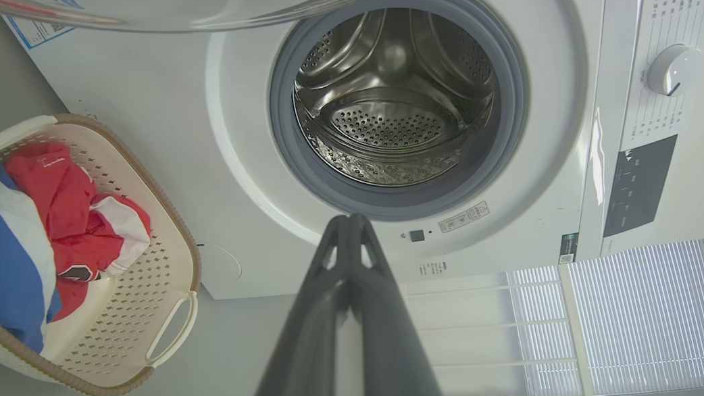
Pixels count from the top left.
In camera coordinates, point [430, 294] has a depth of 1.982 meters.
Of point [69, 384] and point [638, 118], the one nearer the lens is point [69, 384].
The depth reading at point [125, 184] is 0.465 meters.
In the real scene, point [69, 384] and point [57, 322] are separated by 0.172 meters, point to point.
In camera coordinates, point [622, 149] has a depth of 0.431 meters.
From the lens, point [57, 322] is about 0.446 meters away.
